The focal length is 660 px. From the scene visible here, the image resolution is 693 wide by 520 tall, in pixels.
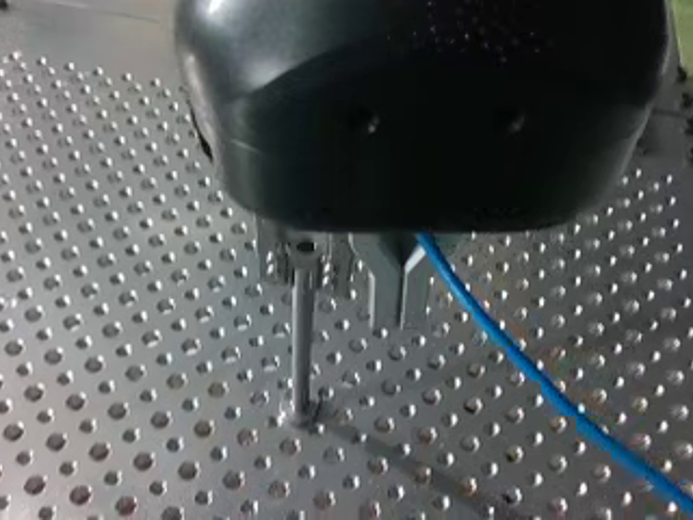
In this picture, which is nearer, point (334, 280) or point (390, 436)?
point (334, 280)

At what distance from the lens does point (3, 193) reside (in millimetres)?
376

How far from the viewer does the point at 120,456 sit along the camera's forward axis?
11.30 inches

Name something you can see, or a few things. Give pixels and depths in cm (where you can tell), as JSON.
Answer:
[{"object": "upright post", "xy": [304, 347], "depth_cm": 25.8}, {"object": "blue cable", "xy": [533, 375]}]

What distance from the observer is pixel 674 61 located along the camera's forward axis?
0.50m

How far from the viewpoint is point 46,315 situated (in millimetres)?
329

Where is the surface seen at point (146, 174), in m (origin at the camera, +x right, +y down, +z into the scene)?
(-0.119, -0.051, 0.393)

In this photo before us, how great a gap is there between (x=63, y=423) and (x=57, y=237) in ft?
0.36

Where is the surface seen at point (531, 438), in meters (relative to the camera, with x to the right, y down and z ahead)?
(0.086, 0.083, 0.304)

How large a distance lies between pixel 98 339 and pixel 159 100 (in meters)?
0.18

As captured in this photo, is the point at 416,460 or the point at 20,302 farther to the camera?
the point at 20,302

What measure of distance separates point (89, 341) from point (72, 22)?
0.27m

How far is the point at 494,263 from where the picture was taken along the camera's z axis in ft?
1.21

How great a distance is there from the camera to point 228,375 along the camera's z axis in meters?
0.32

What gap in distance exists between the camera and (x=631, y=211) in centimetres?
40.2

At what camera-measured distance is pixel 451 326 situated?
13.44 inches

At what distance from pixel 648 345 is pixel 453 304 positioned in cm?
10.2

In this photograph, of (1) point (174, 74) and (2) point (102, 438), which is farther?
(1) point (174, 74)
